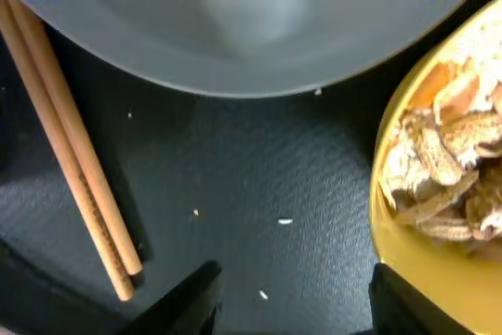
What's the hand-relative offset to the round tray at column 278, row 167 in centimetres?

left 0.8 cm, up 1.3 cm, forward 5.3 cm

I'd like the distance from the camera to the chopsticks at column 69, row 159. I need it in centimetres.

approx. 13.4 cm

In the wrist view, how should the gripper be shifted to sit in line with the chopsticks at column 69, row 159 in centimetres?

left 10.2 cm, up 1.8 cm

